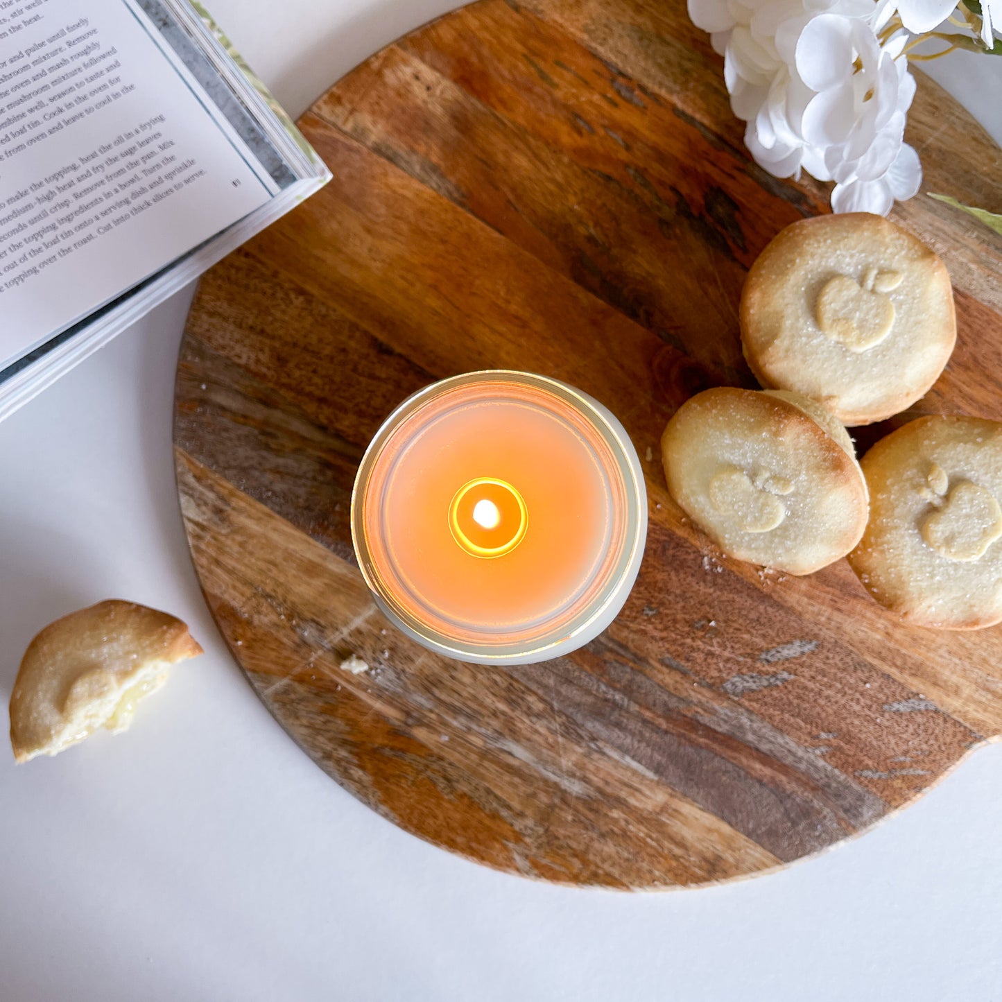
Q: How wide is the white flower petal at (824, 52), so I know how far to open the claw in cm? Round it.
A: approx. 2 cm
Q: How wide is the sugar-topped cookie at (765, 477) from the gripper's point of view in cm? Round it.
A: approx. 6 cm
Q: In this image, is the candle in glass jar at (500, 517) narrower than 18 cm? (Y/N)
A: Y
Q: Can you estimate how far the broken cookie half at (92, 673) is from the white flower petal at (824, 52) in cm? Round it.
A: approx. 28 cm
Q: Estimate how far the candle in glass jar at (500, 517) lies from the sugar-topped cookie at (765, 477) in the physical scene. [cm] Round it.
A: approx. 8 cm
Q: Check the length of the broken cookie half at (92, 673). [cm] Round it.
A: approx. 6 cm
